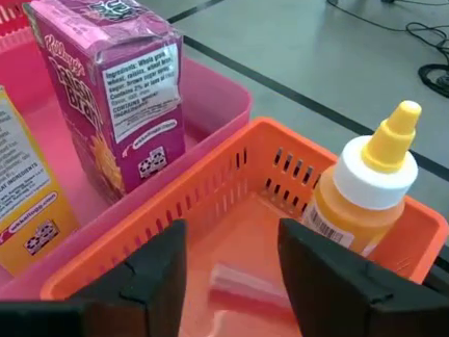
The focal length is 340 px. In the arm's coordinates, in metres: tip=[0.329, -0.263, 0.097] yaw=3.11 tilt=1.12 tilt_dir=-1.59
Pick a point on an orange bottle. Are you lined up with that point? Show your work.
Orange bottle: at (353, 212)
Going straight down, the gripper lands at: (223, 330)
Offset right in the picture ≈ 0.049 m
Offset up in the picture ≈ 0.017 m
Picture right, in the arm's axes = (cos(yaw), sin(yaw)) = (cos(3.11), sin(3.11)) = (-1.000, 0.032)
Picture up, in the arm's axes = (-sin(yaw), cos(yaw)) = (-0.032, -1.000)
Move = offset right × picture right + offset up × picture up = 0.049 × (-1.000, 0.032) + 0.017 × (-0.032, -1.000) = (-0.050, -0.015) m
Target = tip + move = (0.329, -0.263) + (-0.050, -0.015) = (0.279, -0.278) m
Distance to move = √((-0.050)² + (-0.015)²) = 0.052 m
Lined up (within 0.02 m)? 0.052 ≥ 0.02, so no
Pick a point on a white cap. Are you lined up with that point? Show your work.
White cap: at (371, 188)
Going straight down, the gripper lands at: (223, 330)
Offset right in the picture ≈ 0.051 m
Offset up in the picture ≈ 0.017 m
Picture right, in the arm's axes = (cos(yaw), sin(yaw)) = (cos(3.11), sin(3.11)) = (-1.000, 0.032)
Picture up, in the arm's axes = (-sin(yaw), cos(yaw)) = (-0.032, -1.000)
Move = offset right × picture right + offset up × picture up = 0.051 × (-1.000, 0.032) + 0.017 × (-0.032, -1.000) = (-0.052, -0.015) m
Target = tip + move = (0.329, -0.263) + (-0.052, -0.015) = (0.277, -0.278) m
Distance to move = √((-0.052)² + (-0.015)²) = 0.054 m
Lined up (within 0.02 m)? 0.054 ≥ 0.02, so no
